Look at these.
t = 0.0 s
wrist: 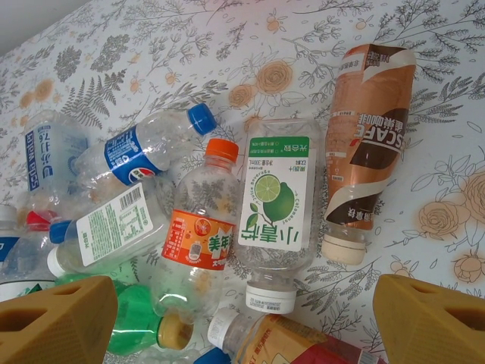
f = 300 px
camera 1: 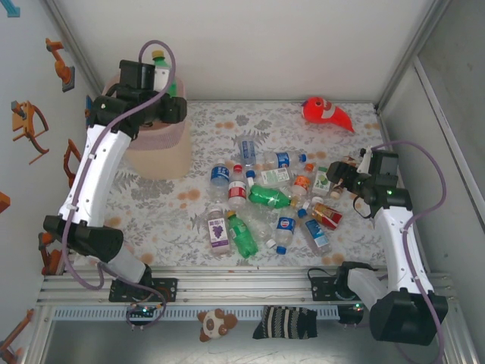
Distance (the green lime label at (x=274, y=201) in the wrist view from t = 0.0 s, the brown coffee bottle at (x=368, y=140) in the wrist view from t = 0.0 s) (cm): 8
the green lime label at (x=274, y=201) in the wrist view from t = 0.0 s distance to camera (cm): 24
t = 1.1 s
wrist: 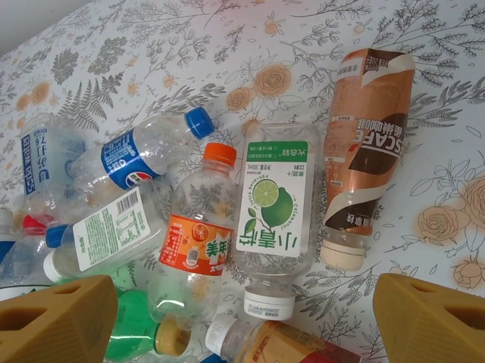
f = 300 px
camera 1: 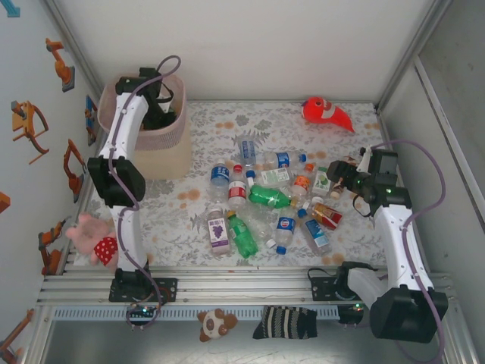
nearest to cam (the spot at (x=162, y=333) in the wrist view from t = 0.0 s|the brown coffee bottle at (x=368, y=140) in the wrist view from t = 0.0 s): brown coffee bottle at (x=368, y=140) in the wrist view from t = 0.0 s
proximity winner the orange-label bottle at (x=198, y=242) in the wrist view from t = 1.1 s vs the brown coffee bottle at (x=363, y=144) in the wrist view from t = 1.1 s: brown coffee bottle
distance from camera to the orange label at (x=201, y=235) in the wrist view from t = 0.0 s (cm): 25
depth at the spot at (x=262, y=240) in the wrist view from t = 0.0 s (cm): 24
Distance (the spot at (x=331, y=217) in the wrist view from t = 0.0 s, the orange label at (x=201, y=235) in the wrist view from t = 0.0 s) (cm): 11
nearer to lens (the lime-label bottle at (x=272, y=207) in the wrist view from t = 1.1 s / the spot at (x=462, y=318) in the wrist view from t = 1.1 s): spot at (x=462, y=318) in the wrist view from t = 1.1 s
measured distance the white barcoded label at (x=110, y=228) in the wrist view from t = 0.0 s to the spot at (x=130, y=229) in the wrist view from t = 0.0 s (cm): 3
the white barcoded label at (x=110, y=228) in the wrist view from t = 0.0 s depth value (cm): 30
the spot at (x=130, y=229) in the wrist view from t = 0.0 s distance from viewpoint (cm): 29
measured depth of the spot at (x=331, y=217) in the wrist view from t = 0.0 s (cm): 23
